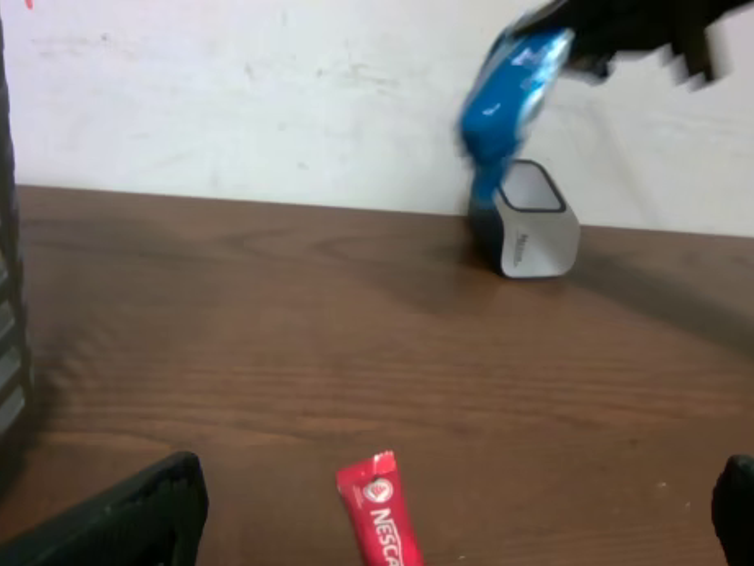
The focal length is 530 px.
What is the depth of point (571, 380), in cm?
41.3
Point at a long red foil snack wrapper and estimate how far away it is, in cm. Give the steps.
Location: (367, 481)
Opposite edges: (356, 534), (408, 519)
Span in the image = sqrt((408 - 356)**2 + (534 - 519)**2) = 54 px
Physical span ~ 2.7 cm
Depth = focal length * physical span / span in the image = 530 * 2.7 / 54 = 26.5 cm
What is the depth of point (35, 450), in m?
0.276
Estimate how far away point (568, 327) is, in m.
0.479
